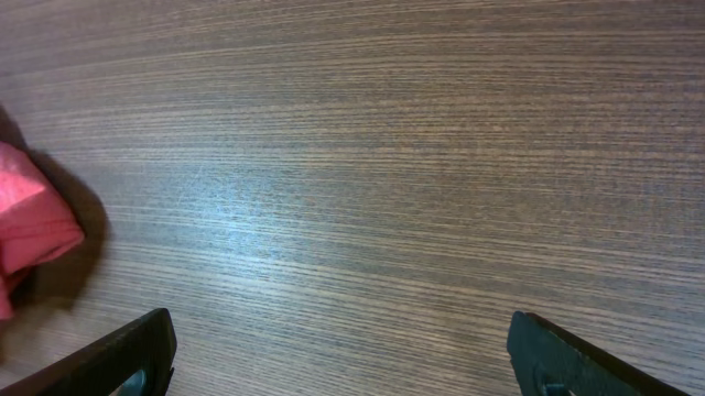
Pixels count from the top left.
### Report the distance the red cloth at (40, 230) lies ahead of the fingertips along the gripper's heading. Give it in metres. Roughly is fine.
0.13 metres

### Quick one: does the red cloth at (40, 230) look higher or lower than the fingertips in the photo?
higher

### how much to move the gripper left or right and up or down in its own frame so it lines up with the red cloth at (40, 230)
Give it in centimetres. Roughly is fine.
20 centimetres to the left, then 4 centimetres down

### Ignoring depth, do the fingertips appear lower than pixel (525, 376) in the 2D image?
no

